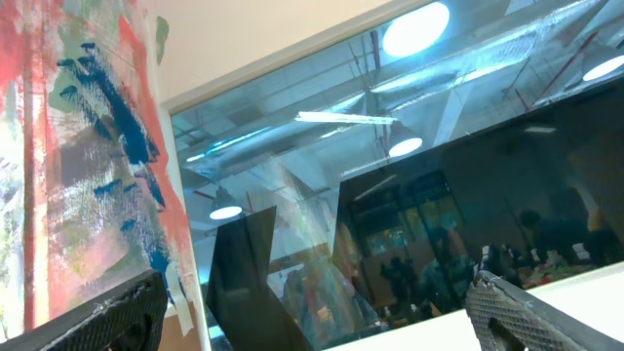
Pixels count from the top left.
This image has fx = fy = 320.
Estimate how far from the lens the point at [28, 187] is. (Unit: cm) The camera is 61 centimeters from the point at [28, 187].
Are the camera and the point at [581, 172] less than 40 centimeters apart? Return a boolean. False
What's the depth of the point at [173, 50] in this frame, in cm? Close to 115 centimeters.
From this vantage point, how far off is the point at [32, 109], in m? Roughly 0.68 meters.
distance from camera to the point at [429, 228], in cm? Roughly 86 centimeters from the viewpoint.
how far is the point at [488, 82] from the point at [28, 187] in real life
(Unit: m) Somewhere around 1.15 meters.
